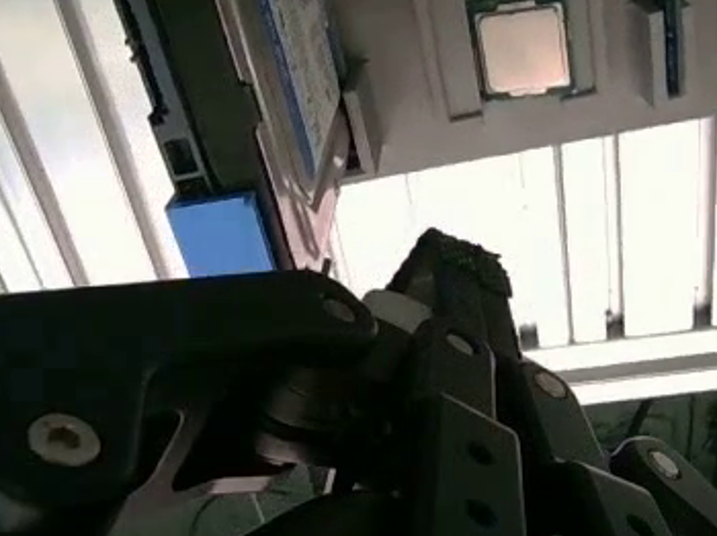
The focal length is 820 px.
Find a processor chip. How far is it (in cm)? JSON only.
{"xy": [519, 33], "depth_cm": 29.2}
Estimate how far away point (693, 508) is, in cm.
11.0
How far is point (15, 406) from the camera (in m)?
0.073
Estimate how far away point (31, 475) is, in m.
0.068
